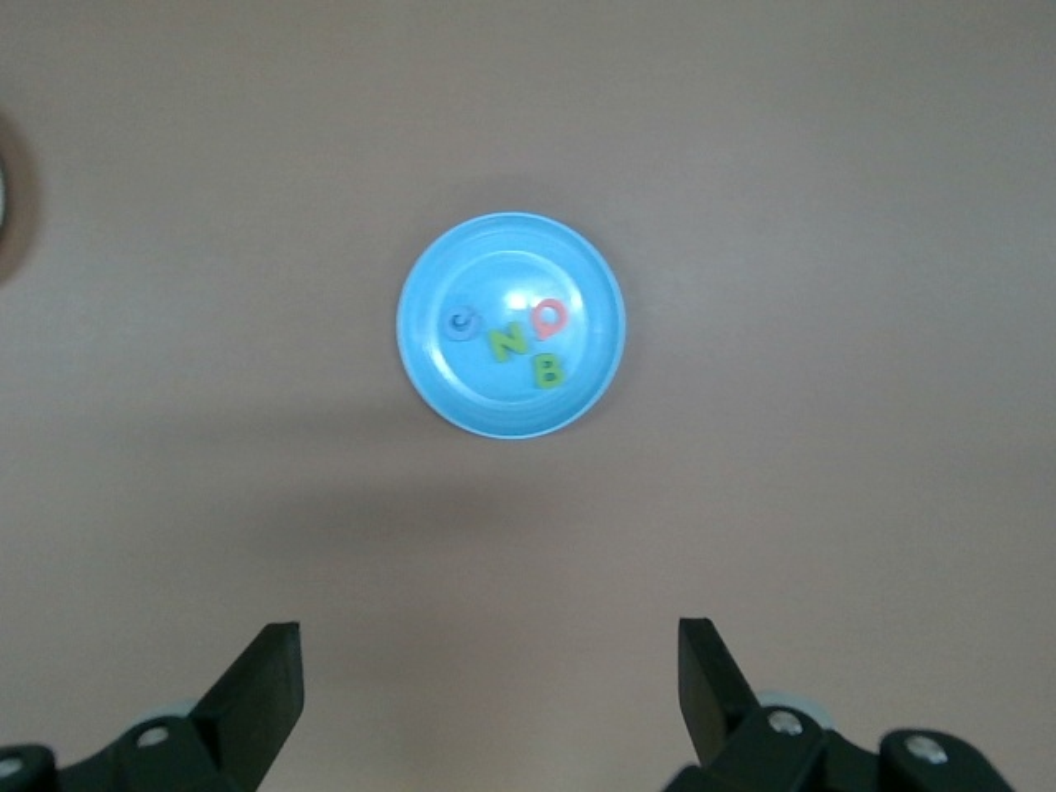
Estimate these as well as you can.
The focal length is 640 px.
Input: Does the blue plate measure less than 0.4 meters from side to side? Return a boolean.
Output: True
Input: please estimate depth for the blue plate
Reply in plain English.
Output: The camera is 0.575 meters from the blue plate.
